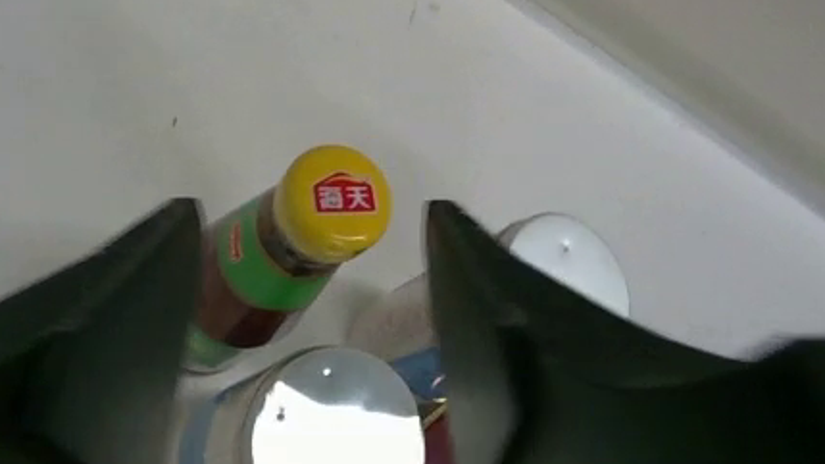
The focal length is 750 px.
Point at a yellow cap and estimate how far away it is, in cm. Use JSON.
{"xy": [333, 195], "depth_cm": 21.1}
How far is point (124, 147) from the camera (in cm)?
39.5
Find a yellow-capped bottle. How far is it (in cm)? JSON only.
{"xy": [274, 253], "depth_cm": 22.7}
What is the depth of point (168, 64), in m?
0.42
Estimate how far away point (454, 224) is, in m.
0.12
